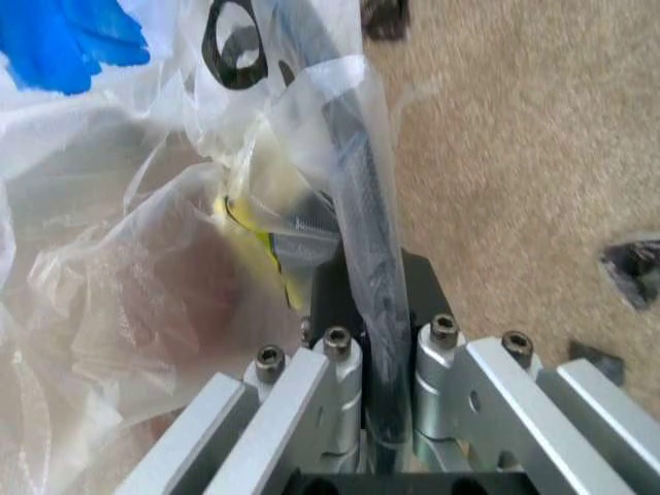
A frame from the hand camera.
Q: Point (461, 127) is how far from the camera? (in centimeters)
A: 35.0 cm.
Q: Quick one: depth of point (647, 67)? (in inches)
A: 11.9 in.
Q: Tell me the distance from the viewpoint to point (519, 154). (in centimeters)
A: 32.9 cm.
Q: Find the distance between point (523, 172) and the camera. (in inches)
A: 12.8 in.
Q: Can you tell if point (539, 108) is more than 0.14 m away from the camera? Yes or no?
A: Yes.
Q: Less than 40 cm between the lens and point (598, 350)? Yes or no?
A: Yes.
